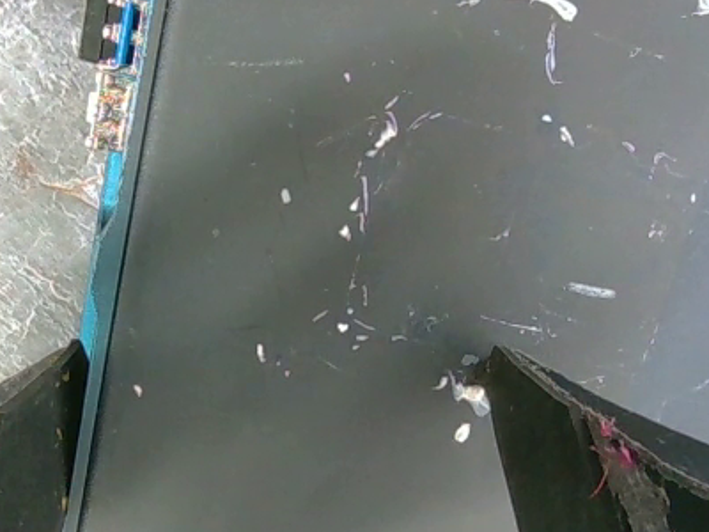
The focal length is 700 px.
Calculate the distance from pixel [23, 500] to pixel [45, 227]. (Unit: inches) -> 2.8
Roughly how far is pixel [61, 71] from pixel [506, 149] in the actual scene? (Unit: inches) -> 3.9
Looking at this photo, what's the depth of pixel [23, 500]? (Unit: inches) -> 4.2
What's the range from the camera to pixel [685, 6]? (Unit: inches) -> 5.9
What's the distance from my viewpoint to pixel [61, 71]? (Unit: inches) -> 5.9
